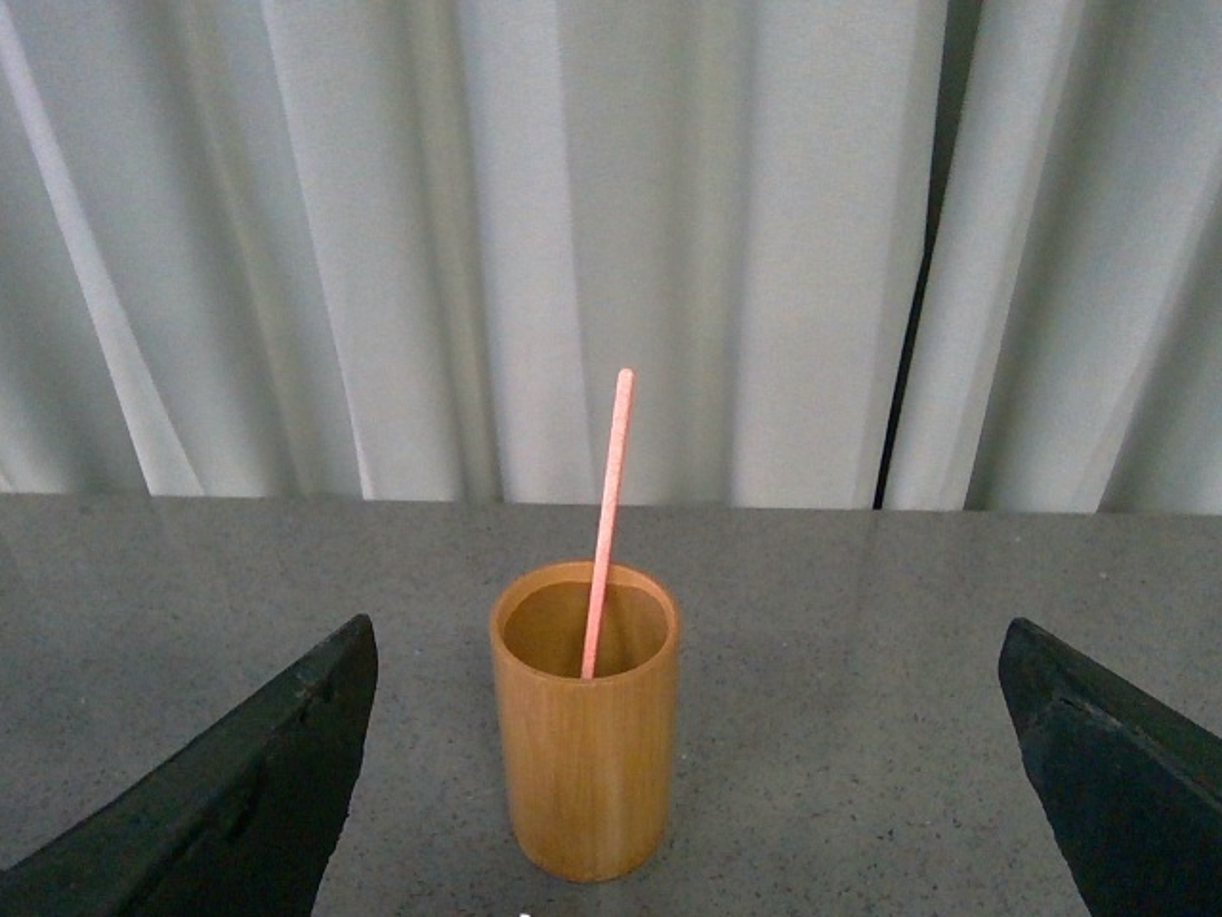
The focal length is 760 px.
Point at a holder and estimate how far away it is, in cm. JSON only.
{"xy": [587, 734], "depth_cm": 30.5}
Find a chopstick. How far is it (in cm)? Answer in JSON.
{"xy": [608, 518], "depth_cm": 35.0}
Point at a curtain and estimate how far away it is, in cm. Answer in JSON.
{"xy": [575, 230], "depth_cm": 52.2}
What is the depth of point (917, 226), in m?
0.53
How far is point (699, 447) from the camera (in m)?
0.66
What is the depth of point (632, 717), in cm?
30.9
